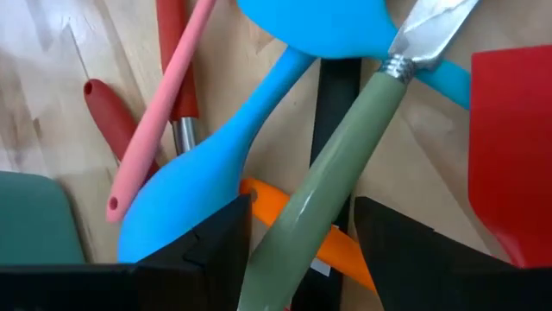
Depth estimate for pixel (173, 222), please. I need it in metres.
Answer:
Around 0.132 m.
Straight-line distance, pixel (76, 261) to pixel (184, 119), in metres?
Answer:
Around 0.139 m.
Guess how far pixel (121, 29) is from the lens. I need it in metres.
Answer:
Around 0.223 m.
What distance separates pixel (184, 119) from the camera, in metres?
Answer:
Around 0.166 m.
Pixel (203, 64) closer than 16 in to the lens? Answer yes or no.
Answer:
Yes.
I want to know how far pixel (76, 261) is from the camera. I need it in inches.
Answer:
Around 7.9 in.
